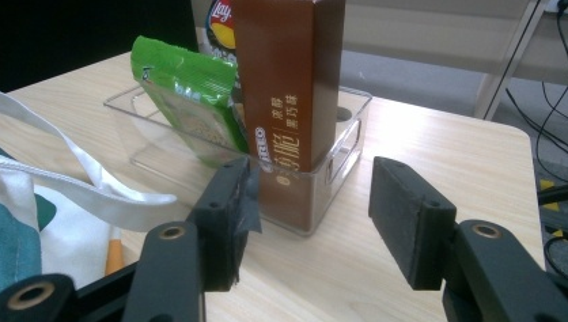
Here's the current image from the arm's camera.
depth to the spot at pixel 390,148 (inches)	14.7
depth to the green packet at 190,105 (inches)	9.0
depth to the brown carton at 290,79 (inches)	7.1
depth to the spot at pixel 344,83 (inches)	78.7
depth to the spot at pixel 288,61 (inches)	6.9
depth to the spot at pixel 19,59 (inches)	43.1
